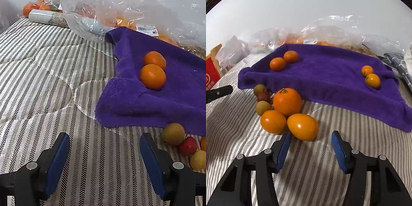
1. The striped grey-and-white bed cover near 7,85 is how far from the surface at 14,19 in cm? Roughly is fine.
40 cm
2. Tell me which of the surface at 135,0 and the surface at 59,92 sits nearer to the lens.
the surface at 59,92
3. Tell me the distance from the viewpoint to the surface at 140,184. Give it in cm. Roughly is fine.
13 cm
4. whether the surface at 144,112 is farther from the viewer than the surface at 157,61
no
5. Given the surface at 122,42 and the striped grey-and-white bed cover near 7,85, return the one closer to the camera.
the striped grey-and-white bed cover near 7,85
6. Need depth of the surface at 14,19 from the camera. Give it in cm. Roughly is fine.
40 cm
